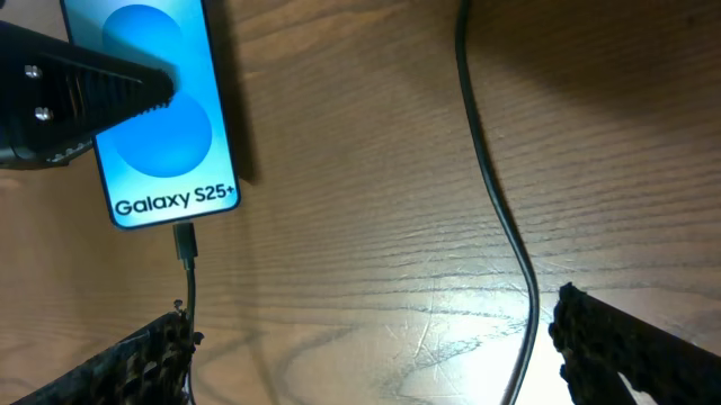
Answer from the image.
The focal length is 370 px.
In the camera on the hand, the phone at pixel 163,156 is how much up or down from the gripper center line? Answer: 0.006 metres up
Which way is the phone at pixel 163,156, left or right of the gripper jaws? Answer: left
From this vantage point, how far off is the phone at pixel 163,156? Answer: 0.215 metres
